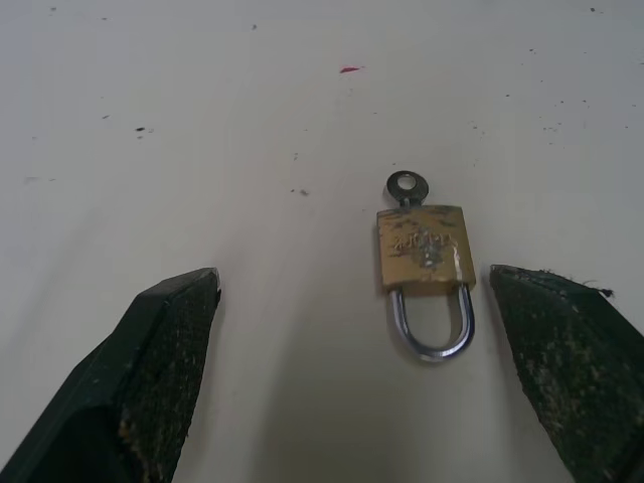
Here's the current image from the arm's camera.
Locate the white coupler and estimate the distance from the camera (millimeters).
The camera can't see the white coupler from here.

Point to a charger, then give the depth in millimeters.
There isn't a charger in this view.

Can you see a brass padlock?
yes

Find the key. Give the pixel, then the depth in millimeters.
[404, 185], 119 mm

